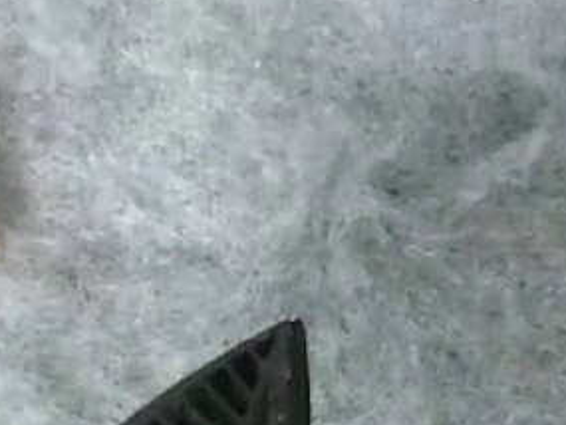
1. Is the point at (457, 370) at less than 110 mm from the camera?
no
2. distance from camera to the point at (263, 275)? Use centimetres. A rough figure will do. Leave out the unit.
14
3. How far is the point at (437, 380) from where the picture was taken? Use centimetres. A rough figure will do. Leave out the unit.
14
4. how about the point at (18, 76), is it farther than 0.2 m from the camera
no
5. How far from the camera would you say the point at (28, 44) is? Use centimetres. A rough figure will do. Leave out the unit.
14
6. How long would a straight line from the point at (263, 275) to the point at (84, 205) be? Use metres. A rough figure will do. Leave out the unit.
0.03
